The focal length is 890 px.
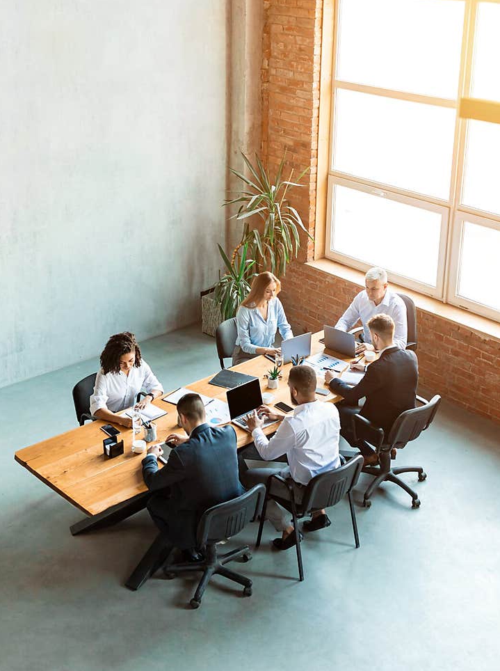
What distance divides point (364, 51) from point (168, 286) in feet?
9.85

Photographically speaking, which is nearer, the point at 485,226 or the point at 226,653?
the point at 226,653

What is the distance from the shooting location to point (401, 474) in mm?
6961

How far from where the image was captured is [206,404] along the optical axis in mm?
6250

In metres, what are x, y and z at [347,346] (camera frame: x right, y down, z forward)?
(0.77, 0.09, 7.05)

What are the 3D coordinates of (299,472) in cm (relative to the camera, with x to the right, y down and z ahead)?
(32, 87, 570)

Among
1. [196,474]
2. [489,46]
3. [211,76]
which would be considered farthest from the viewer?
[211,76]

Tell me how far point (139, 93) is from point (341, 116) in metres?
1.99

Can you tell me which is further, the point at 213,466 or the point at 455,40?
the point at 455,40

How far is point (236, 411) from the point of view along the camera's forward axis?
607 cm

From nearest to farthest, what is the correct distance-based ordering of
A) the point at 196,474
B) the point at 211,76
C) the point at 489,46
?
1. the point at 196,474
2. the point at 489,46
3. the point at 211,76

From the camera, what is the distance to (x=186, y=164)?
900cm

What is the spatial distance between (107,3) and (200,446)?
4.63 metres

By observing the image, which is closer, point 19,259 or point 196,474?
point 196,474

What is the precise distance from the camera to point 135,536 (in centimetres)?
613

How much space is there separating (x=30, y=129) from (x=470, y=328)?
4159 millimetres

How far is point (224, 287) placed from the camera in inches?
354

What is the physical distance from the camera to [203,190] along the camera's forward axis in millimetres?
9235

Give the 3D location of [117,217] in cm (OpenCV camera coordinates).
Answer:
(-128, -114, 862)

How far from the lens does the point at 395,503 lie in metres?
6.60

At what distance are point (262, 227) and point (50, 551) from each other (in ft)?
15.3

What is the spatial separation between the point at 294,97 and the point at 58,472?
4.92 metres

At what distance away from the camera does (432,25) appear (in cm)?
777
